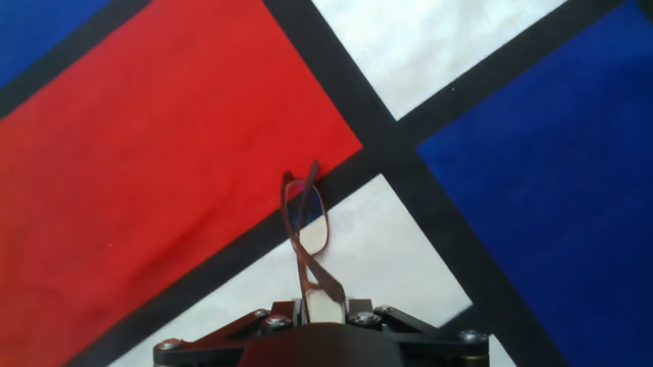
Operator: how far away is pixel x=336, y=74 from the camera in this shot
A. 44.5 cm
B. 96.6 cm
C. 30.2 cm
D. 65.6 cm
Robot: C
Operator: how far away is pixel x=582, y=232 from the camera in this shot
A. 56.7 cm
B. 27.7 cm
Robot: B
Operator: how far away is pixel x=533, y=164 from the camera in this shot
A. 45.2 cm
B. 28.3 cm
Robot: B
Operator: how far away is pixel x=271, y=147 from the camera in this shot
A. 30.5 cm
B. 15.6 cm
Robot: A
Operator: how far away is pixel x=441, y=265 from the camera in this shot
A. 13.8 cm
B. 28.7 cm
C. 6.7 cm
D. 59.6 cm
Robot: B
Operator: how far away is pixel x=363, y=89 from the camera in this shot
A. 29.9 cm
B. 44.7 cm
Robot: A
